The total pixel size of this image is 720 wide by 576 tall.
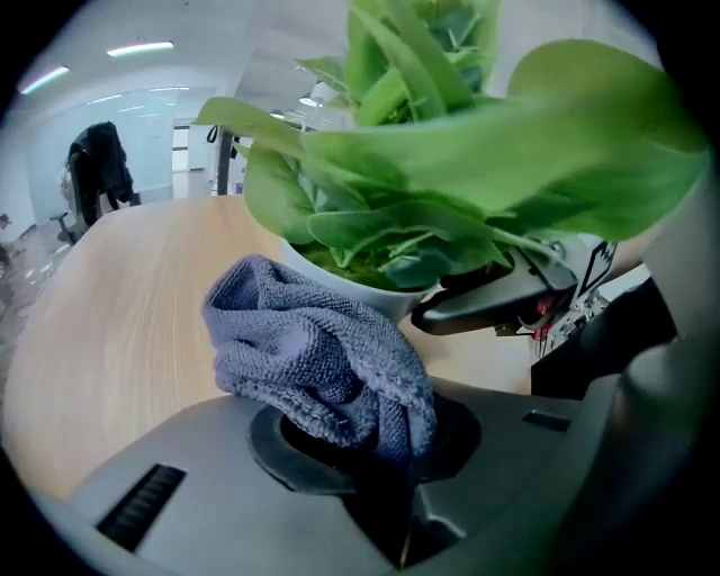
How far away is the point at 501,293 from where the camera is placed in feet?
0.261

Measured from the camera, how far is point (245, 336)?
0.216 feet

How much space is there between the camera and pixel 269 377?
57mm

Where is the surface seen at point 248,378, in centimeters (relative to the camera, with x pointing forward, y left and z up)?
(5.9, 4.6, -3.9)

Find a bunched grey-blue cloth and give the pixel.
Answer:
(314,354)

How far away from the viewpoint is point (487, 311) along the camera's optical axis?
0.080 m

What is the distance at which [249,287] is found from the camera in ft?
0.270

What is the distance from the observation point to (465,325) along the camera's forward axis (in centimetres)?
8.8

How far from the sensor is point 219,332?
0.216 feet

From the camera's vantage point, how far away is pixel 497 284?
0.272 feet

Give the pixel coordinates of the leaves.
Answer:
(471,146)
